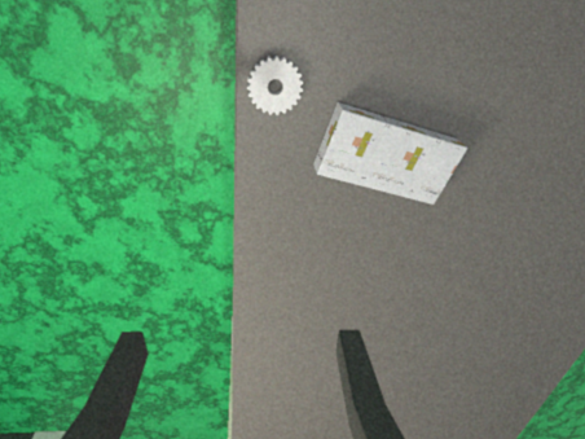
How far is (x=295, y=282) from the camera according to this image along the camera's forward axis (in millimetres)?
502

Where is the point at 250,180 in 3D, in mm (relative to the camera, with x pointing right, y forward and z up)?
(-47, 415, 42)

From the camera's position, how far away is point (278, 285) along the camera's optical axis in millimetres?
501

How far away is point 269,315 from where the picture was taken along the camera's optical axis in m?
0.529

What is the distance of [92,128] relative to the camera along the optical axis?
1.014 meters

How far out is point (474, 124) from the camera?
409 mm

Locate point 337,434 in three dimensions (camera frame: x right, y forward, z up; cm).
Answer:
(8.1, 71.6, -40.2)

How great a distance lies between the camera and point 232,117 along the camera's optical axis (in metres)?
1.040

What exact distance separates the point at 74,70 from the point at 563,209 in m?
1.050

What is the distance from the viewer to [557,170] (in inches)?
17.72

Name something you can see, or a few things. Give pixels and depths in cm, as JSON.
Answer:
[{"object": "gear", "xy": [269, 74], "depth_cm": 34.8}, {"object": "box", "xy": [387, 154], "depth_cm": 38.6}]

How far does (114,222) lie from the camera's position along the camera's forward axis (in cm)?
117.5

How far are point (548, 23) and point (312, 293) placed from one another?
1.244 ft
